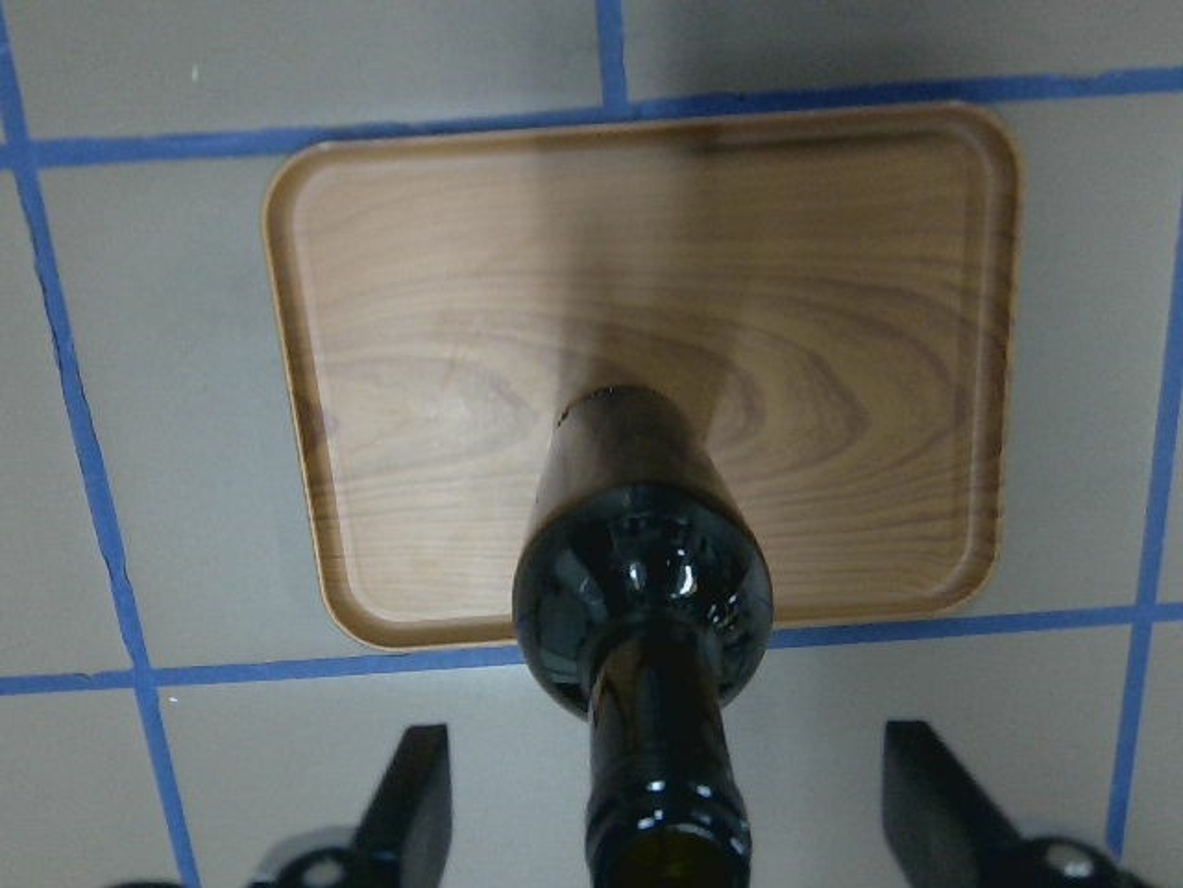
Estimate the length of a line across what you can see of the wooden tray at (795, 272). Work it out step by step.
Real span ≈ 31.2 cm
Edges: (292, 400), (1006, 356)
Span in pixels = sqrt((1006 - 292)^2 + (400 - 356)^2) = 715 px
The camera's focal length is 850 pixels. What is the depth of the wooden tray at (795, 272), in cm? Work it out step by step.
Distance from the camera = focal length * real span / span in pixels = 850 * 31.2 / 715 = 37.1 cm
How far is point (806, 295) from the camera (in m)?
0.36
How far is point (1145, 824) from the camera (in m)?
0.45
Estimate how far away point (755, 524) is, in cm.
39.4
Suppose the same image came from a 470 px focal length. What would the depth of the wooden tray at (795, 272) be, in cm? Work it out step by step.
Distance from the camera = focal length * real span / span in pixels = 470 * 31.2 / 715 = 20.5 cm
